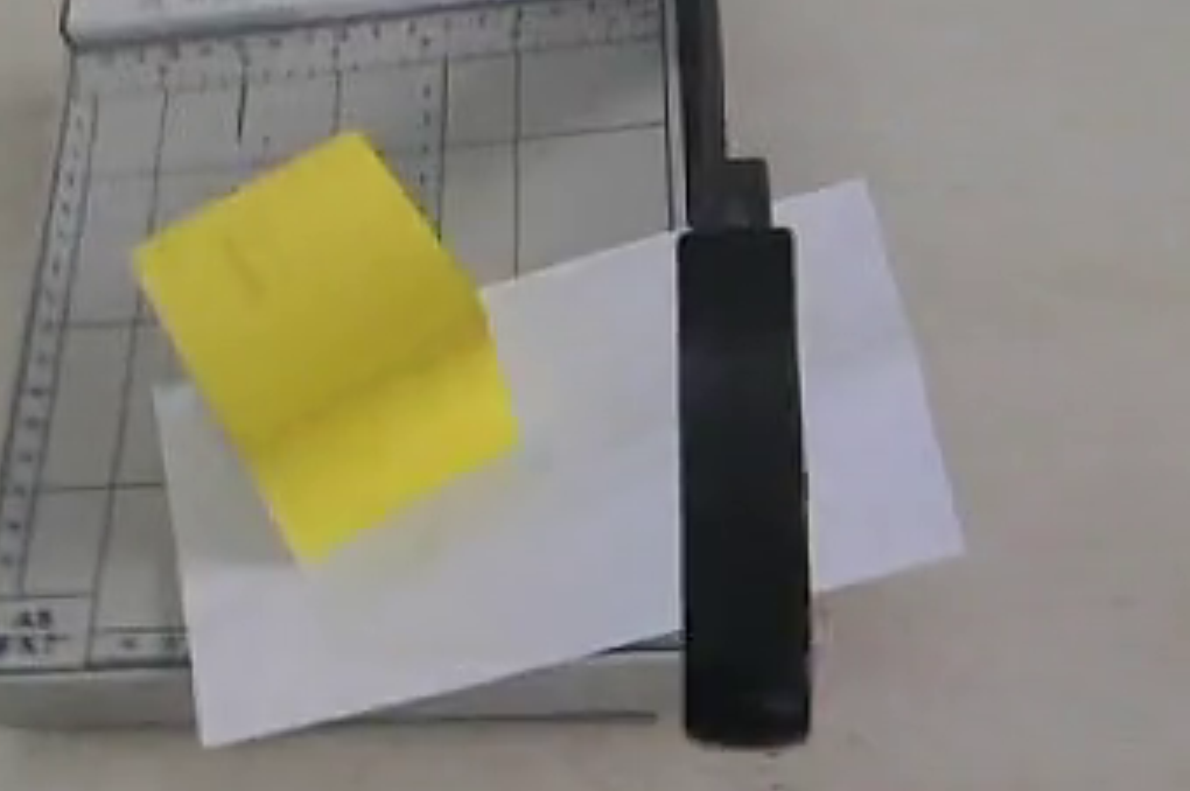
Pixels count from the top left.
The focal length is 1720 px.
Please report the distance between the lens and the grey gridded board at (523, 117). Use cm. 46.2 centimetres or so.
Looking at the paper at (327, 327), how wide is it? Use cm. Roughly 6.2 centimetres.
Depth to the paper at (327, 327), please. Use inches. It's 14.4 inches away.
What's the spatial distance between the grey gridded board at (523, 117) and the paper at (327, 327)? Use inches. About 5.0 inches.
